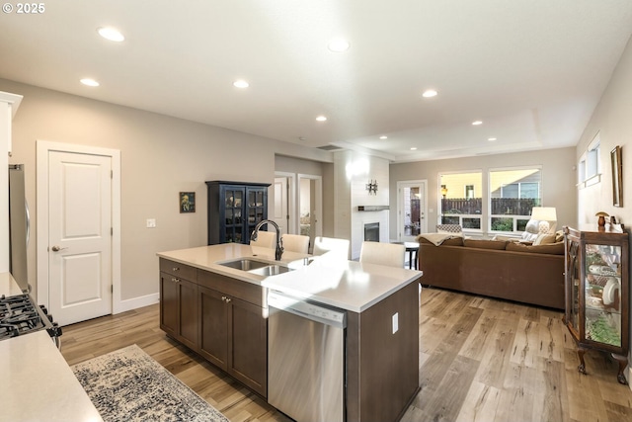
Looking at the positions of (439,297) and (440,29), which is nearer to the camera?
(440,29)

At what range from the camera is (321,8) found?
1984mm

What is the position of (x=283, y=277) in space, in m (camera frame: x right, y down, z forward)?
(-0.23, 0.47, 2.14)

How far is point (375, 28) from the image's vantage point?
2225 millimetres

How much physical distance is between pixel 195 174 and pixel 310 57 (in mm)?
2856

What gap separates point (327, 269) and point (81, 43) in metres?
2.68

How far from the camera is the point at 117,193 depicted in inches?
153

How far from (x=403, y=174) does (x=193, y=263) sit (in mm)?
8214

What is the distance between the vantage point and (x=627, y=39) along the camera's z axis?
2365 millimetres

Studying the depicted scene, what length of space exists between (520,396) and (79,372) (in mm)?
3537

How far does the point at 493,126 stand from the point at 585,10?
368 cm

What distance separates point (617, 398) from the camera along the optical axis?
2.20m

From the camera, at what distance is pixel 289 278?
2.11 meters

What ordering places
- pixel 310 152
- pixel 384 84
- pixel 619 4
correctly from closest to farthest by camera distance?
pixel 619 4, pixel 384 84, pixel 310 152

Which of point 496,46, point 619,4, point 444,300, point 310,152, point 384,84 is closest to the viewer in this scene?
point 619,4

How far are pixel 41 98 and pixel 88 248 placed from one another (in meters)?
1.76

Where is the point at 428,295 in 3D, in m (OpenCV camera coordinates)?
(1.71, 1.29, 4.59)

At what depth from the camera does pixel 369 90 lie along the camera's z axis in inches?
135

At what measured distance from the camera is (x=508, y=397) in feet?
7.28

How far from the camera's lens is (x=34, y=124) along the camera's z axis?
10.8ft

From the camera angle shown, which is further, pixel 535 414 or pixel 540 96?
pixel 540 96

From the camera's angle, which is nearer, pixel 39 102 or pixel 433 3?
pixel 433 3

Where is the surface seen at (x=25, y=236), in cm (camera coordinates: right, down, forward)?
(-233, 21, 241)
